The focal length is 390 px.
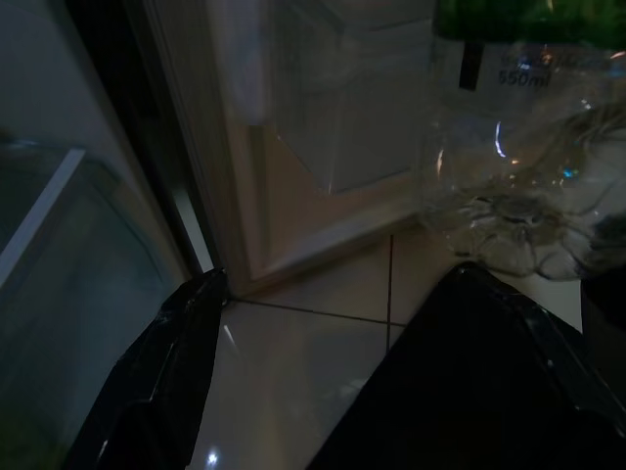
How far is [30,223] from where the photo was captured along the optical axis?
245 mm

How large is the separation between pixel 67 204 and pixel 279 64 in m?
0.179

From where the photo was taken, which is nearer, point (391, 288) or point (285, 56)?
point (285, 56)

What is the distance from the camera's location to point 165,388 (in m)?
0.069

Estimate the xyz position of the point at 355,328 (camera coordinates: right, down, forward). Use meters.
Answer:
(0.057, 0.130, 0.546)

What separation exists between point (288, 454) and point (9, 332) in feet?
1.095

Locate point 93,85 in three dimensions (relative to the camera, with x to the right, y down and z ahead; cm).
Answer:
(-14.3, -9.6, 24.9)

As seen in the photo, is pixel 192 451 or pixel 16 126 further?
pixel 16 126

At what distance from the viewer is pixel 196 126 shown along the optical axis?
0.270 meters

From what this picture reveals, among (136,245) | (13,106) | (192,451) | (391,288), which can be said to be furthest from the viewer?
(391,288)

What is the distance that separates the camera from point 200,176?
0.316 meters

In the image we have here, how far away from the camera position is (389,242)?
24.52 inches

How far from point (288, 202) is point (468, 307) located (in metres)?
0.304

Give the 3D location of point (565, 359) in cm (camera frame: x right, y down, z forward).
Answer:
(4.5, 2.3, 7.0)

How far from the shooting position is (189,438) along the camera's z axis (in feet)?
0.251

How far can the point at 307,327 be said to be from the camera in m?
0.544

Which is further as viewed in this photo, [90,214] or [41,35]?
[90,214]

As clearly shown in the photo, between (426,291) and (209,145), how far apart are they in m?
0.411

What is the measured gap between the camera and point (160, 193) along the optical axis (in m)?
0.360

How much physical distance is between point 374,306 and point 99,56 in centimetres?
44.8

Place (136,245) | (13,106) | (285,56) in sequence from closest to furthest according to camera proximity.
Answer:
(285,56)
(13,106)
(136,245)

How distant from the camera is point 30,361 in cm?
27.0

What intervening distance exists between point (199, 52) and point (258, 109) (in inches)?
1.92
